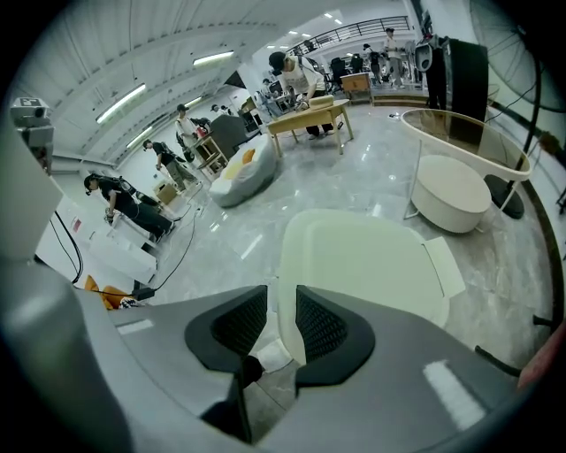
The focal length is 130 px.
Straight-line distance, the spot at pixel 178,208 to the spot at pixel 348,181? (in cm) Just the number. 313.8
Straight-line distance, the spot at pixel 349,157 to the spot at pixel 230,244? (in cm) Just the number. 129.2
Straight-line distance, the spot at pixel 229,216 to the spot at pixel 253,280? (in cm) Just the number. 75.5
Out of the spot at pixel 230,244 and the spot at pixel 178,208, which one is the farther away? spot at pixel 178,208
